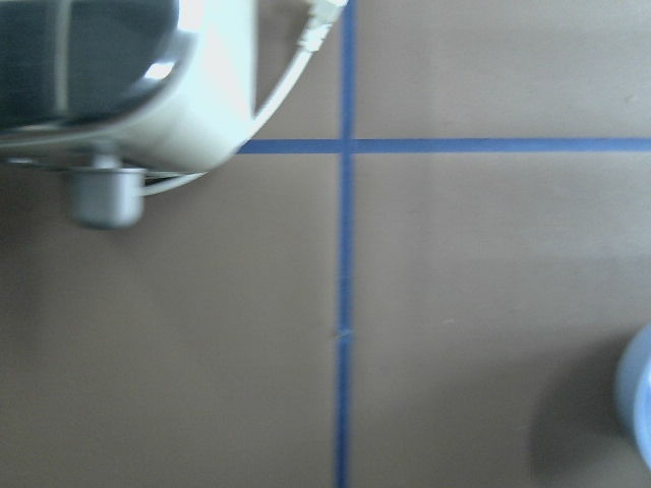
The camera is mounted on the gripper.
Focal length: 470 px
[request] Does the gap between the lens and the point at column 404, row 217 exceed 100 millimetres? Write 1 for yes and 0 for no.
[reply] 1
[request] What distance is the point at column 151, row 249 from the camera at, in mm? A rough figure will do.
[reply] I'd say 335 millimetres.
[request] If I'm looking through this camera, how far away is the point at column 101, row 226, in mm? A rough figure will do.
[reply] Estimated at 200 millimetres.
[request] Along the viewing direction, how far away is the point at column 169, row 25, in mm? A rough figure will do.
[reply] Close to 151 millimetres.
[request] Tell me the distance from the viewpoint to the point at column 355, row 167. Answer in mm. A rough figure will do.
[reply] 339 millimetres from the camera.
[request] Which is nearer in depth, the point at column 377, row 160 or the point at column 200, row 138?
[reply] the point at column 200, row 138
